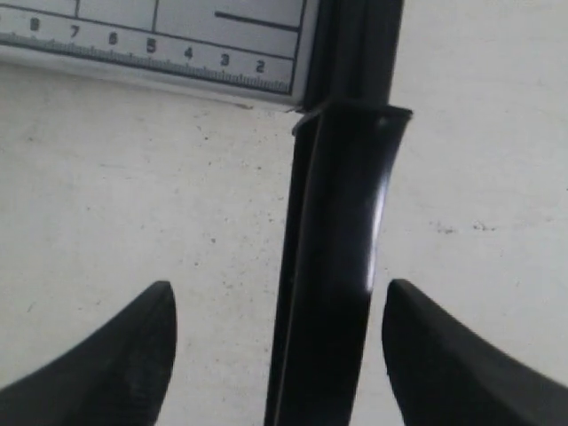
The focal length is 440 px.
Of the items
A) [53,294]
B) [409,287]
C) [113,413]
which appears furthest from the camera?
[53,294]

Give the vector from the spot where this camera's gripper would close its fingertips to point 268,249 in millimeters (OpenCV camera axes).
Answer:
(-5, -11, 48)

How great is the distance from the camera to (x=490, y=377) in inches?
2.87

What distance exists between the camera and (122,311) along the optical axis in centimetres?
9.9

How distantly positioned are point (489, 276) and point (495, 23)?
3.88 inches

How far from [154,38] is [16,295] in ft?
0.357

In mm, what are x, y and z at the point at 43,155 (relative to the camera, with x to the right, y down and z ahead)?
(-85, -14, 157)

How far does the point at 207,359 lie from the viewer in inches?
6.71

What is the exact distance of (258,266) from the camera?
0.554ft

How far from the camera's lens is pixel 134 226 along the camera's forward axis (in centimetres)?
16.2

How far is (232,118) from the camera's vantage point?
0.531ft

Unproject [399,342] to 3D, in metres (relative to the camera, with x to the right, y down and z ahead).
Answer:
(0.028, 0.036, 0.106)

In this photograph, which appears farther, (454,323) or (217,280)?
(217,280)

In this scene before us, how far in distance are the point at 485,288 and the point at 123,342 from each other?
0.147 meters

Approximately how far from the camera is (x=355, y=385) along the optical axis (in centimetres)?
10.4

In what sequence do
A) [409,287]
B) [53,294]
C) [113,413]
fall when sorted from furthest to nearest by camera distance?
[53,294], [409,287], [113,413]

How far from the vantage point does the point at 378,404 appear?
0.590ft

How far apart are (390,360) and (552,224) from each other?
0.109 meters

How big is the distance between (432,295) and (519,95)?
0.086 metres

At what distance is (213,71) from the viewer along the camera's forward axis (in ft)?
0.403

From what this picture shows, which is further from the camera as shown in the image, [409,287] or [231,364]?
[231,364]

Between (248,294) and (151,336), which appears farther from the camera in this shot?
(248,294)

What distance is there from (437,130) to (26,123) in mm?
150

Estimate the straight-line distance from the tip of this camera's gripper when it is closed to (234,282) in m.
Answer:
0.052

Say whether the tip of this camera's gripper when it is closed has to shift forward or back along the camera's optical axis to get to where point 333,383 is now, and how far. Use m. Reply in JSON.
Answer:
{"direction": "back", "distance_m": 0.018}

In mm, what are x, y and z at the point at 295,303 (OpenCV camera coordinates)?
(3, 25, 102)

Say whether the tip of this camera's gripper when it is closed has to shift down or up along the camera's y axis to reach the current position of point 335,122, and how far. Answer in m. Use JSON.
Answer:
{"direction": "up", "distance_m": 0.048}
